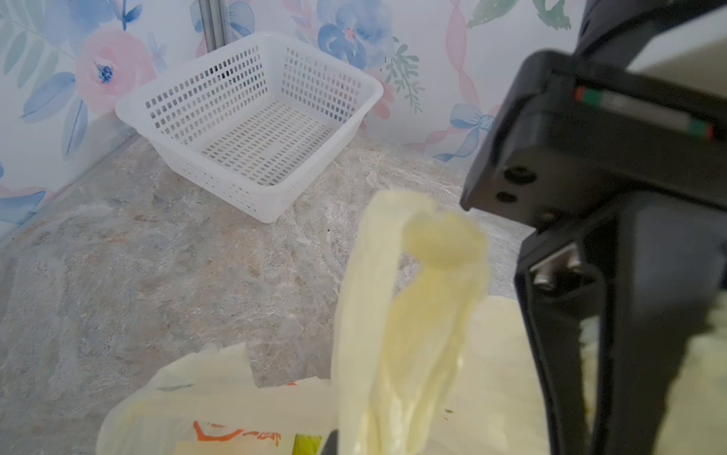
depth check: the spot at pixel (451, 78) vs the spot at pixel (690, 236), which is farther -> spot at pixel (451, 78)
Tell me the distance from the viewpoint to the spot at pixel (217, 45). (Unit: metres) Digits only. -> 0.722
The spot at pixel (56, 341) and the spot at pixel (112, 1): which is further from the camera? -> spot at pixel (112, 1)
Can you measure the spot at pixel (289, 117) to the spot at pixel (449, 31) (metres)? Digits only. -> 0.326
